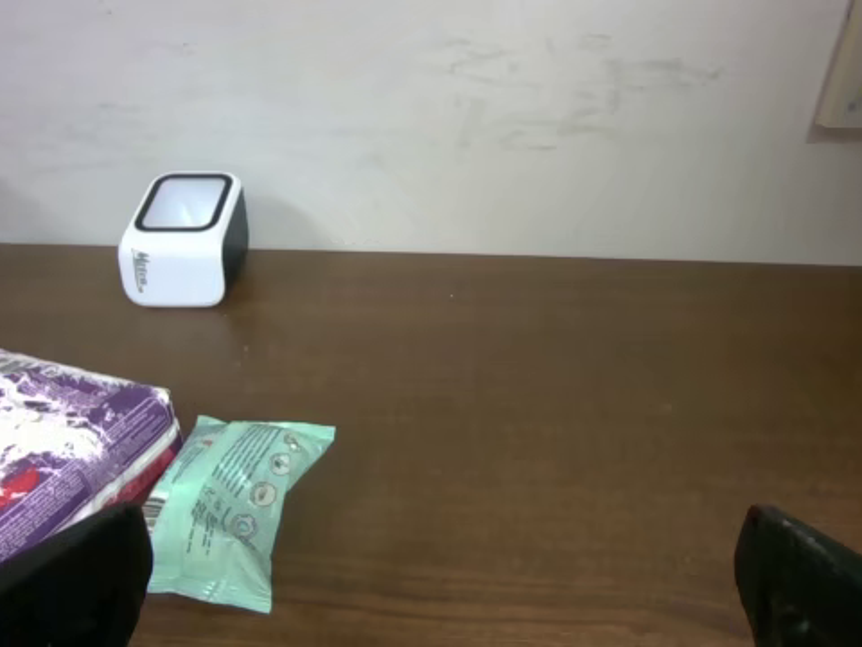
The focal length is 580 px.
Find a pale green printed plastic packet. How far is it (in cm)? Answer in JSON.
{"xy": [212, 509], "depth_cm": 26.1}
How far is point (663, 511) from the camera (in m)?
0.323
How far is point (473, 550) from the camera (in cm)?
30.0
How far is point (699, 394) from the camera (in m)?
0.416
